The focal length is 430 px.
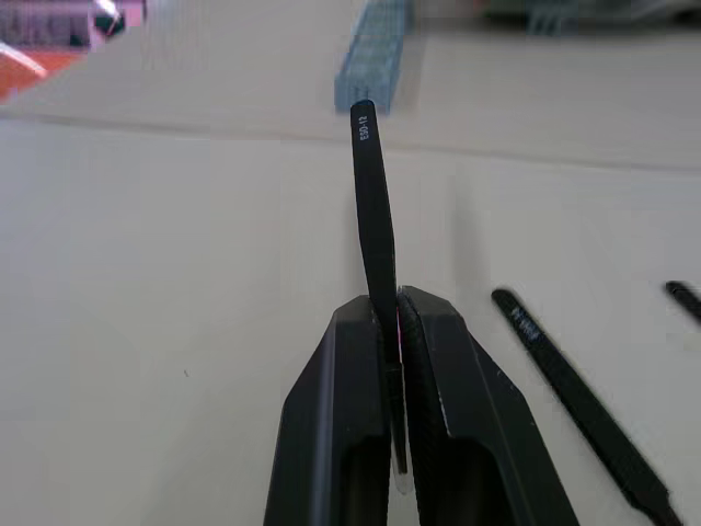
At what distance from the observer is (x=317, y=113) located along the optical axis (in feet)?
0.786

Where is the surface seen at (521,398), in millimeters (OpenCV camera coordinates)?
(26, 21, 65)

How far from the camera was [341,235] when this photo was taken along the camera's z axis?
0.164m

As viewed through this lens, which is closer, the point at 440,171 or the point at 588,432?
the point at 588,432

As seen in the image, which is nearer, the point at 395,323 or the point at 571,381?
the point at 395,323

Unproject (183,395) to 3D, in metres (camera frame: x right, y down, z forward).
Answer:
(-0.046, 0.037, 0.119)

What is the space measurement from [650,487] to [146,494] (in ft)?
0.383

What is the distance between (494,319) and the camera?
0.439 feet

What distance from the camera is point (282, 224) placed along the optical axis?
171mm

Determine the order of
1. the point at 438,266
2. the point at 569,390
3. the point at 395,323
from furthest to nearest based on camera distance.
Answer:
the point at 438,266 → the point at 569,390 → the point at 395,323

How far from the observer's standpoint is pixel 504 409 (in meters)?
0.062

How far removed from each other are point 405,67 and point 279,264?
0.187 metres

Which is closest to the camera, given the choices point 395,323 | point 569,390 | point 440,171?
point 395,323

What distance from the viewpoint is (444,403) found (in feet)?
0.202

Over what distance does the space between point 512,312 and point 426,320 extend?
71mm

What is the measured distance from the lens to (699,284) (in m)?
0.139

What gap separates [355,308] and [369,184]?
4.4cm

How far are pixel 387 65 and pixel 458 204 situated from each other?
11.7 centimetres

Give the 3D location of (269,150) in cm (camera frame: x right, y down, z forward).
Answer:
(-4.0, -5.5, 21.4)

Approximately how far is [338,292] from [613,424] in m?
0.085

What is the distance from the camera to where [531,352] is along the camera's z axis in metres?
0.125

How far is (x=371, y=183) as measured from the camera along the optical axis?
11.5 cm

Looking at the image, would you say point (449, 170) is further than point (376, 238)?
Yes
